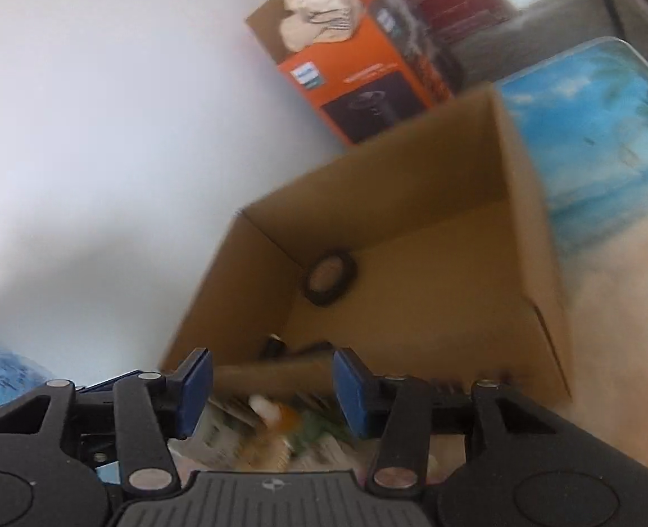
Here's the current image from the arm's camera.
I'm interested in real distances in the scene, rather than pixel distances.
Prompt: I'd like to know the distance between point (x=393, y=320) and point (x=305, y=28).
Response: 118.9 centimeters

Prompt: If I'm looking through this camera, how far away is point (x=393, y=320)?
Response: 36.5 centimeters

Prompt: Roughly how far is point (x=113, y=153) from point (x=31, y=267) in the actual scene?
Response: 36.6 centimeters

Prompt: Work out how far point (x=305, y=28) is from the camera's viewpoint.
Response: 122.3 centimeters

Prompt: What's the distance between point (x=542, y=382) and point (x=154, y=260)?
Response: 97.2 centimeters

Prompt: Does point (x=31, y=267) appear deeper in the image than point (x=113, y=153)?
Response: no

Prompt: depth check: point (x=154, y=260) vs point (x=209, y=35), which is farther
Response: point (x=209, y=35)

